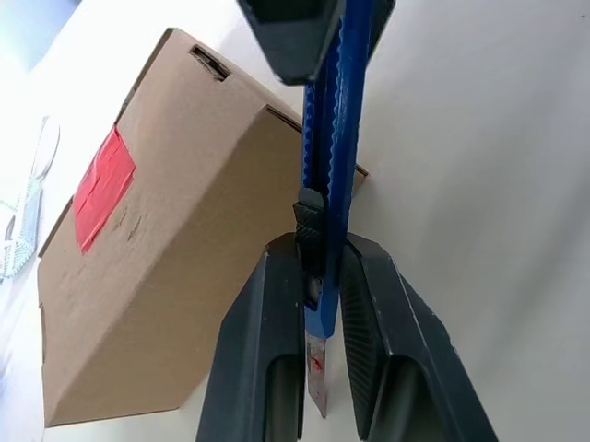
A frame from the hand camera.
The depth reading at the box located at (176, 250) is 4.6 inches.
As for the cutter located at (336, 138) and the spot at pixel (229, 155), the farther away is the spot at pixel (229, 155).
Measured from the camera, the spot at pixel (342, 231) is 3.3 inches away.
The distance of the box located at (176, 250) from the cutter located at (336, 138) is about 2.7 inches.
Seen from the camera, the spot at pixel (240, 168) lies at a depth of 4.3 inches.
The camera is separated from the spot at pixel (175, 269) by 4.8 inches.
